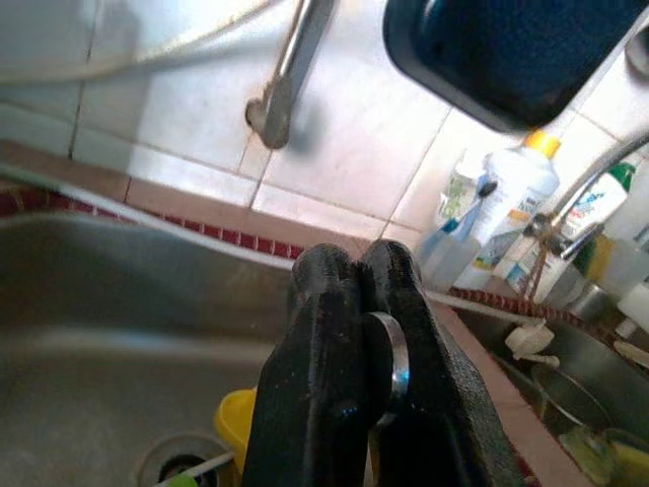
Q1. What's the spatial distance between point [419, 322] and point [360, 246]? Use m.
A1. Estimated: 0.460 metres.

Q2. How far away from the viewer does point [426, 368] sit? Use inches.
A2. Around 2.5 inches.

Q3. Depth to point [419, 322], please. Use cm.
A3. About 7.0 centimetres from the camera.

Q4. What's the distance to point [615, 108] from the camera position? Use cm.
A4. I'd estimate 57.0 centimetres.

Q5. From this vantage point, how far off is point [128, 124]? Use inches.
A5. Point [128, 124] sits about 15.4 inches away.

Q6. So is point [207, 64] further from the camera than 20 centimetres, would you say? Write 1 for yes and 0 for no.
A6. 1

